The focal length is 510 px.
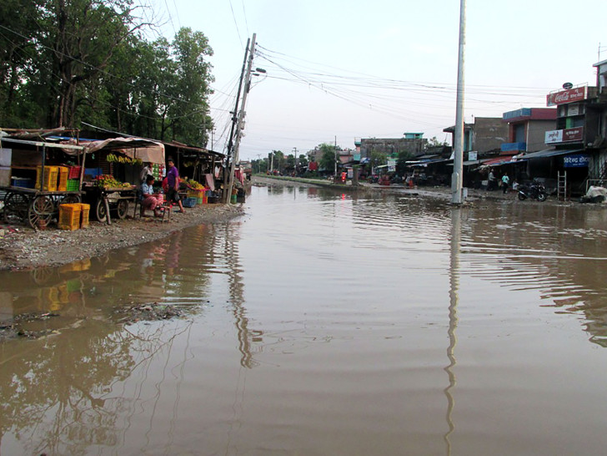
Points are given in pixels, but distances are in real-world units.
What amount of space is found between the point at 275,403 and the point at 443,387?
1.32 meters

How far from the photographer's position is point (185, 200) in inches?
777

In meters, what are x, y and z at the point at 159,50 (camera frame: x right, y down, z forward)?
(-10.89, -13.42, 38.77)

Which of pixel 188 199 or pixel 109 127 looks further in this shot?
pixel 109 127

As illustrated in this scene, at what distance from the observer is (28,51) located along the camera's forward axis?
25.8m

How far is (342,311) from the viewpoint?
19.7 feet

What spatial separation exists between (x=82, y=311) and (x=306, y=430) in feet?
11.6

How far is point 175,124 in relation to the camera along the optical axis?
136 ft

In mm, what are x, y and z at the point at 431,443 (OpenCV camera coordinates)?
(788, 1328, 3165)

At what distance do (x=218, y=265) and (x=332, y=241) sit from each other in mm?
3928

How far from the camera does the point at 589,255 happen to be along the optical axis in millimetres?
10312

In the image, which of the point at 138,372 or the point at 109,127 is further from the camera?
the point at 109,127

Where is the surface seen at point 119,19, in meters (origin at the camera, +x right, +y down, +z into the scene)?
(-8.30, -9.38, 23.09)

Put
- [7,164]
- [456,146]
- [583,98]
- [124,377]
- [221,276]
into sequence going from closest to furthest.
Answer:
[124,377], [221,276], [7,164], [456,146], [583,98]

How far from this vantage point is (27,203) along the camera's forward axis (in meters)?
10.8

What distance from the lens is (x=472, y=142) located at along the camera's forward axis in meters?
49.6

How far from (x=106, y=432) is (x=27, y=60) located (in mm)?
28310

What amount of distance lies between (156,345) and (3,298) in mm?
2675

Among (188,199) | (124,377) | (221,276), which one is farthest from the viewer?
(188,199)

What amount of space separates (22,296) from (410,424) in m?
5.12

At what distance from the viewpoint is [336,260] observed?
9.45m

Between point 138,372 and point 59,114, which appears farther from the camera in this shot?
point 59,114

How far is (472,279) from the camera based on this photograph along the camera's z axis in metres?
7.97
